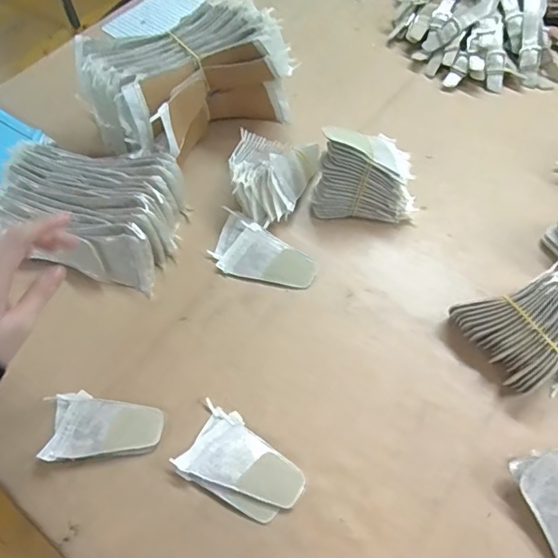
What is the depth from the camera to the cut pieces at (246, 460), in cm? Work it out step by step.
Edges: (196, 435), (299, 498)
Physical size across the line of sight ≈ 10.2 cm
Apparent size = √((299 - 196)² + (498 - 435)²) = 121 px
Focal length ≈ 510 px
Distance from the camera = focal length × physical size / apparent size = 510 × 10.2 / 121 = 43.0 cm
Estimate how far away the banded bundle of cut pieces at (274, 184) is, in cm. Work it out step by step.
Edges: (265, 137), (265, 227)
Physical size across the line of sight ≈ 10.1 cm
Apparent size = 227 - 137 = 90 px
Distance from the camera = focal length × physical size / apparent size = 510 × 10.1 / 90 = 57.2 cm
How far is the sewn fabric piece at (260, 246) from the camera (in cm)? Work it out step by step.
Edges: (220, 233), (309, 286)
Physical size across the line of sight ≈ 11.0 cm
Apparent size = √((309 - 220)² + (286 - 233)²) = 104 px
Distance from the camera = focal length × physical size / apparent size = 510 × 11.0 / 104 = 53.9 cm
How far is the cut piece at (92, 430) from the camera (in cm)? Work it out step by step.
Edges: (36, 457), (163, 414)
Physical size across the line of sight ≈ 11.8 cm
Apparent size = √((163 - 36)² + (457 - 414)²) = 134 px
Distance from the camera = focal length × physical size / apparent size = 510 × 11.8 / 134 = 44.9 cm
